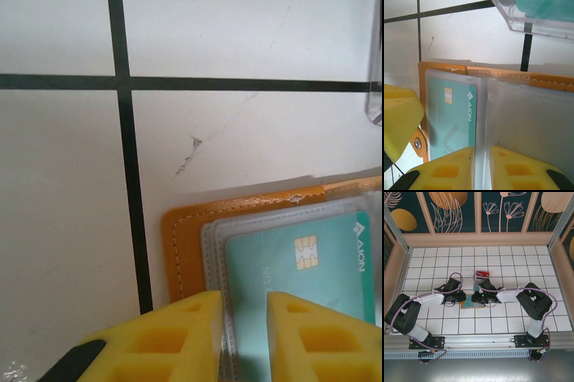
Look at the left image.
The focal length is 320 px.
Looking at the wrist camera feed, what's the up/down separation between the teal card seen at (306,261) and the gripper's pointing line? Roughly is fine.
Up by 3 mm.
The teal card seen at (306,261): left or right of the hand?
Right.
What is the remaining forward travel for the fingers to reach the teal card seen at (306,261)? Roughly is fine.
About 17 mm.
